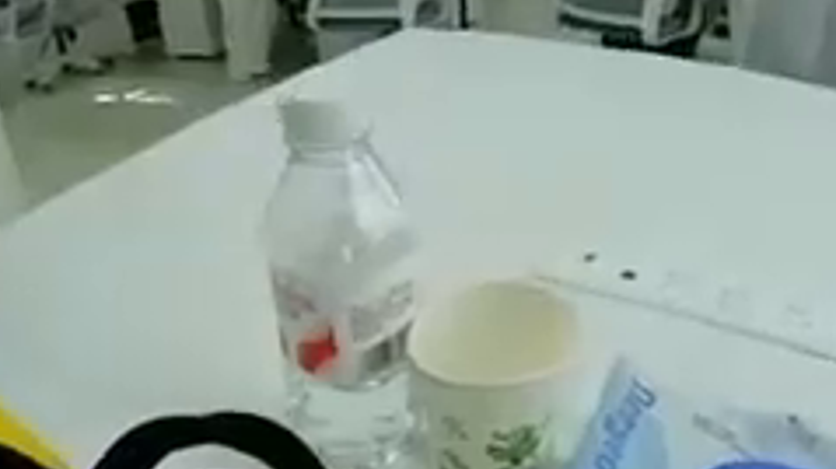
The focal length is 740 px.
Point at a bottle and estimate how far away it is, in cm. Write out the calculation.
Pixel: (341, 239)
Edge pixels: (274, 290), (414, 290)
Span in pixels = 414 - 274 = 140 px
Real span: about 5.4 cm
Depth = focal length * real span / span in pixels = 740 * 5.4 / 140 = 28.5 cm
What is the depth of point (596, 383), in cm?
37.1
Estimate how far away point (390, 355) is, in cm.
29.6
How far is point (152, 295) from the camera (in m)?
0.499
